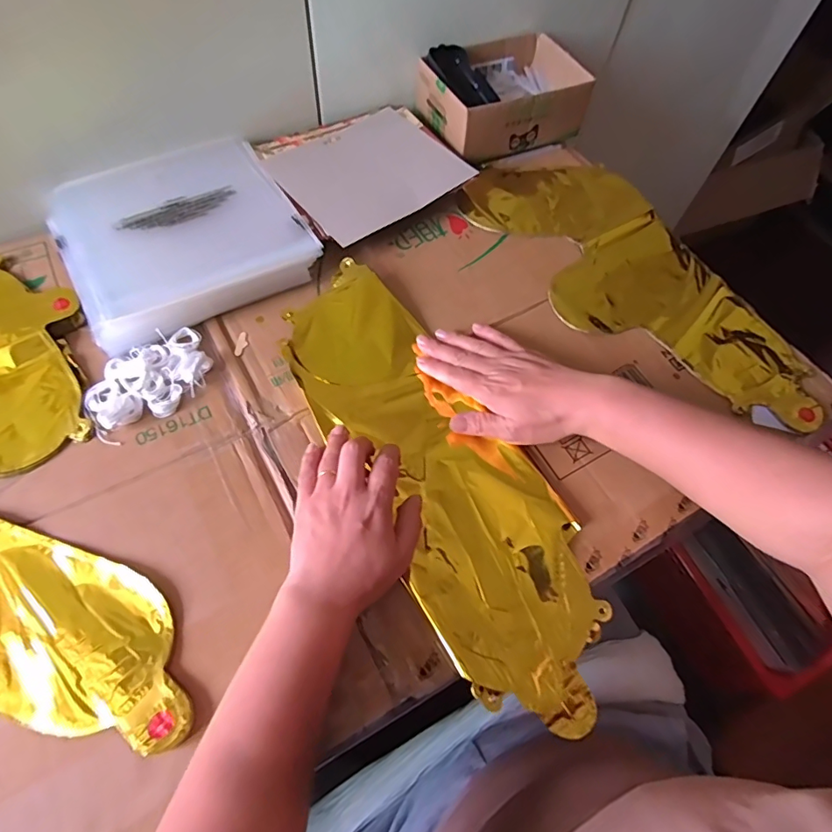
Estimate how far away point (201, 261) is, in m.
0.493
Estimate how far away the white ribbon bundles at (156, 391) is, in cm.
44.0
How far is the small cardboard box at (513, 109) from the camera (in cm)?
64.1
